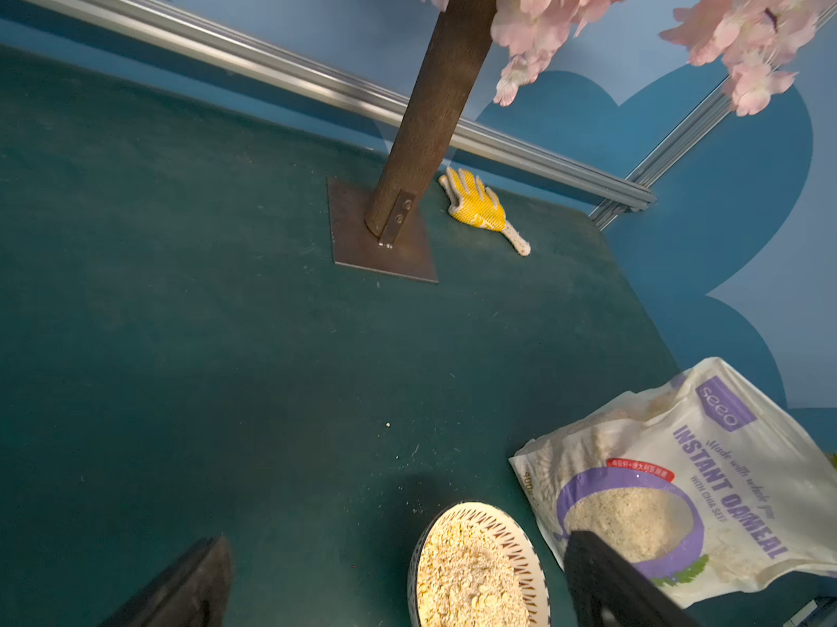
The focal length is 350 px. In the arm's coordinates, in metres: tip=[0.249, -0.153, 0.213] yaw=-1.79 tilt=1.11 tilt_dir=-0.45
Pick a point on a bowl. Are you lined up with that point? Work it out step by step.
Bowl: at (483, 514)
Where the gripper would land if lowered straight down: (279, 571)
Offset right in the picture ~ 0.144 m
Offset up in the picture ~ 0.036 m
Picture right, in the arm's axes = (cos(yaw), sin(yaw)) = (cos(-1.79), sin(-1.79)) = (-0.217, -0.976)
Picture up, in the arm's axes = (-sin(yaw), cos(yaw)) = (0.976, -0.217)
Move = offset right * picture right + offset up * picture up = 0.144 * (-0.217, -0.976) + 0.036 * (0.976, -0.217) = (0.004, -0.148) m
New position = tip + move = (0.249, -0.153) + (0.004, -0.148) = (0.253, -0.301) m
Length of the move = sqrt(0.004**2 + (-0.148)**2) = 0.148 m
Lined up (within 0.02 m)? 0.148 >= 0.02, so no
